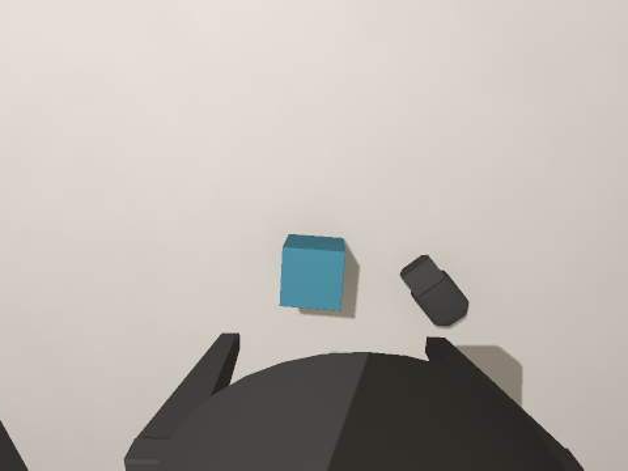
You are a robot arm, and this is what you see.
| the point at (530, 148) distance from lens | 9.3 inches |
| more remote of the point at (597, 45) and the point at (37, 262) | The point at (37, 262) |
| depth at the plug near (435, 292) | 9.4 inches |
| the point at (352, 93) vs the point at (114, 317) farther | The point at (114, 317) |
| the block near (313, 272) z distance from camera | 8.7 inches |
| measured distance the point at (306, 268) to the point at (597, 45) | 8.4 inches |
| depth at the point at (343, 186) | 9.7 inches |
